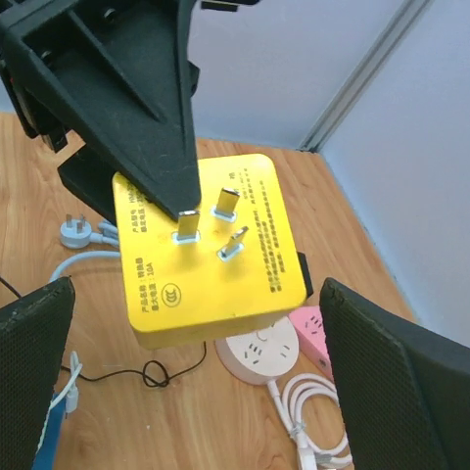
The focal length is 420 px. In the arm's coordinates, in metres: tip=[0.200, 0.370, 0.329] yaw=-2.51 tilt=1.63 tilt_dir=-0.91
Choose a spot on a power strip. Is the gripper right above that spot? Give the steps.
Power strip: pixel (306, 320)
Where the gripper would land: (195, 287)
Error right in the picture ≈ 0.255 m
Error up in the picture ≈ 0.204 m, ignoring height (the point only appears below the landing spot because of the viewpoint)
Picture right, in the arm's axes = (cos(yaw), sin(yaw)) = (cos(-2.51), sin(-2.51)) = (-0.807, -0.590)
Picture up, in the arm's axes = (-sin(yaw), cos(yaw)) = (0.590, -0.807)
Move = error right · picture right + error up · picture up = 0.255 · (-0.807, -0.590) + 0.204 · (0.590, -0.807) = (-0.085, -0.315) m
Target = tip + move = (0.200, 0.370) + (-0.085, -0.315) = (0.115, 0.055) m
Length of the move = √((-0.085)² + (-0.315)²) = 0.326 m
Lined up (within 0.02 m)? 0.326 ≥ 0.02, so no
